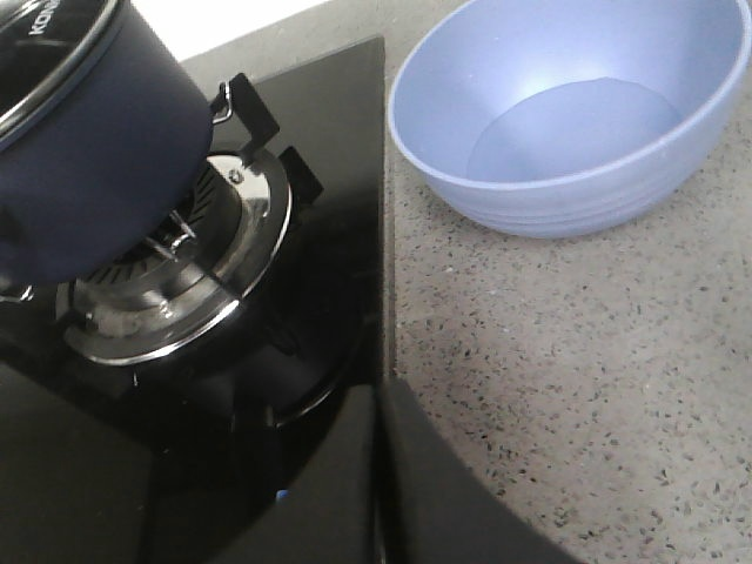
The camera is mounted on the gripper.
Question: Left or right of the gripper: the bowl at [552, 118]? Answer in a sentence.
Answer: Aligning the TCP with the bowl at [552, 118] requires a shift to the right.

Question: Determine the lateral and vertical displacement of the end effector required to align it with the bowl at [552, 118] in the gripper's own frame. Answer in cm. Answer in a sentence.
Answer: The sideways and vertical offset from the gripper's axis to the bowl at [552, 118] is 9.7 cm to the right and 3.7 cm up.

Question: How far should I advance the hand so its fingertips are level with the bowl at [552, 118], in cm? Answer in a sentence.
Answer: Only counting the approach direction, the bowl at [552, 118] is forward of the fingertip plane by 22.6 cm.

